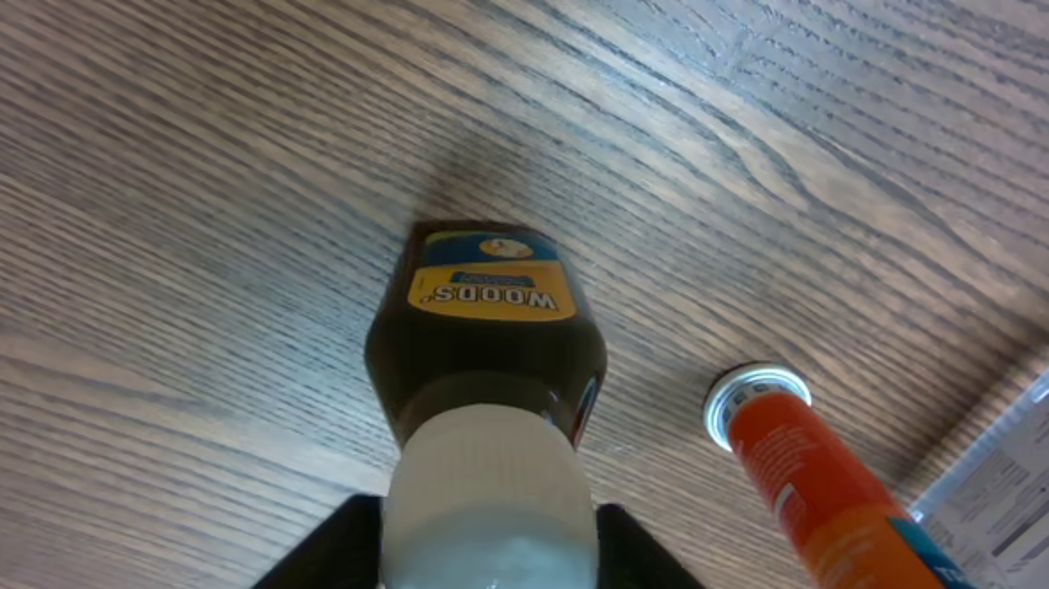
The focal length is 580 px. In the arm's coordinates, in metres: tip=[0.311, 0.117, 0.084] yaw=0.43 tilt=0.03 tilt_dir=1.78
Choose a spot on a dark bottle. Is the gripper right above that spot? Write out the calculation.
Dark bottle: pixel (487, 337)
Where the gripper would land: (480, 525)
Gap right in the image ≈ 0.001 m
Gap up in the image ≈ 0.022 m
Image right, in the arm's axes = (cos(yaw), sin(yaw)) = (cos(0.43), sin(0.43)) = (0.909, 0.417)
Image up, in the arm's axes = (-sin(yaw), cos(yaw)) = (-0.417, 0.909)
Move = gap right · image right + gap up · image up = 0.001 · (0.909, 0.417) + 0.022 · (-0.417, 0.909) = (-0.008, 0.020) m
New position = tip + move = (0.311, 0.117) + (-0.008, 0.020) = (0.303, 0.137) m
Distance to move = √((-0.008)² + 0.020²) = 0.022 m
Lined up (within 0.02 m)? 0.022 ≥ 0.02, so no
